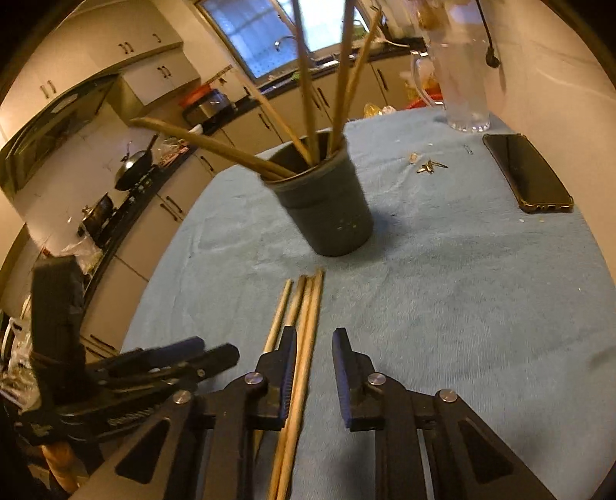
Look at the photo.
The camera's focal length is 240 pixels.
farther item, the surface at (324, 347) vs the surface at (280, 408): The surface at (324, 347).
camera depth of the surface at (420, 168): 253mm.
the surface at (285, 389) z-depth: 76mm.
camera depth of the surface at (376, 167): 289mm.
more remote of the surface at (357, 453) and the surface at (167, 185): The surface at (167, 185).
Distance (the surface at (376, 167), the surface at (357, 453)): 316mm.
